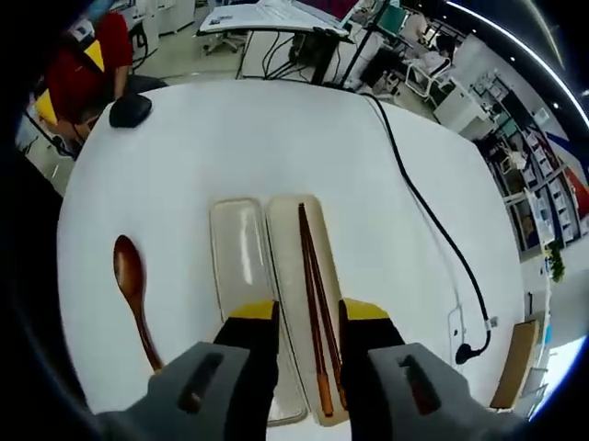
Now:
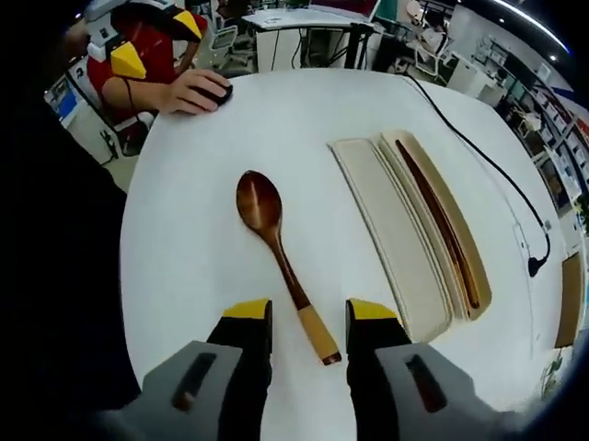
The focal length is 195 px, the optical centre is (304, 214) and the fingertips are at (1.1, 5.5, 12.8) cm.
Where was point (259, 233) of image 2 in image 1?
[127, 299]
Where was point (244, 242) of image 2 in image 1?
[119, 302]
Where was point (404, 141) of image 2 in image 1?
[308, 206]
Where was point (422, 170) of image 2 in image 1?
[316, 246]
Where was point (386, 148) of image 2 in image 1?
[270, 217]
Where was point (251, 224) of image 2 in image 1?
[122, 288]
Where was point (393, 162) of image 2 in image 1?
[273, 235]
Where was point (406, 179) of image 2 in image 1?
[282, 258]
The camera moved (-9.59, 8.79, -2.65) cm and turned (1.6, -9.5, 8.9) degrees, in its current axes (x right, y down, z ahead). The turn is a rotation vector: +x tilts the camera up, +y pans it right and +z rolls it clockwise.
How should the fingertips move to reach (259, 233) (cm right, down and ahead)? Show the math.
Same point in image 1: (127, 299)
Lens distortion: too large to triangulate
Estimated depth ≈ 16.4 cm
Right of the camera ≈ -3.9 cm
Down from the camera ≈ 1.7 cm
From the fingertips = (right, down, depth) - fingertips = (-3.9, 1.7, 16.4) - (1.1, 5.5, 12.8) = (-5.0, -3.8, 3.6) cm
Between the fingers? no
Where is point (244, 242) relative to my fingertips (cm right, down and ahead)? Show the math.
Same point in image 1: (119, 302)
Lens distortion: too large to triangulate
Estimated depth ≈ 16.5 cm
Right of the camera ≈ -5.3 cm
Down from the camera ≈ 2.4 cm
From the fingertips = (right, down, depth) - fingertips = (-5.3, 2.4, 16.5) - (1.1, 5.5, 12.8) = (-6.4, -3.1, 3.7) cm
Between the fingers? no
